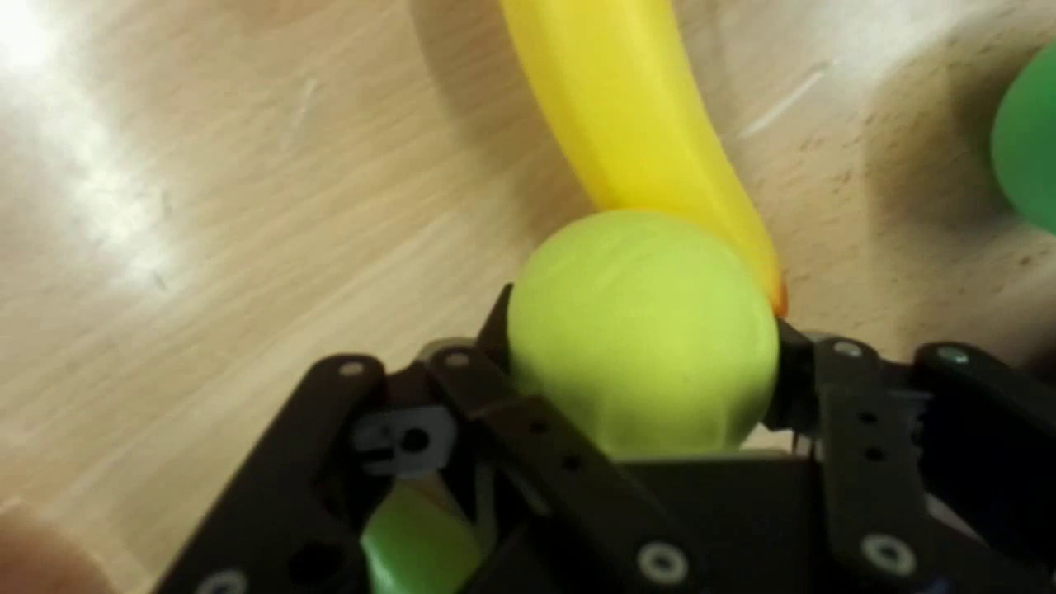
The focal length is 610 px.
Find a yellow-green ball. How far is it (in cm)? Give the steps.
Location: (643, 327)
Opposite edges: (509, 339), (776, 328)
Span in the image = √((776 - 509)² + (339 - 328)²) = 267 px
Real span ≈ 5.8 cm
Depth = focal length × real span / span in the image = 610 × 5.8 / 267 = 13.3 cm
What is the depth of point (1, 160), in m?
0.159
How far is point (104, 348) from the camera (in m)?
0.180
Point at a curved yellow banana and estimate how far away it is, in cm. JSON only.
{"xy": [599, 46], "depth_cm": 12.9}
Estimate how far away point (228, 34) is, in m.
0.153
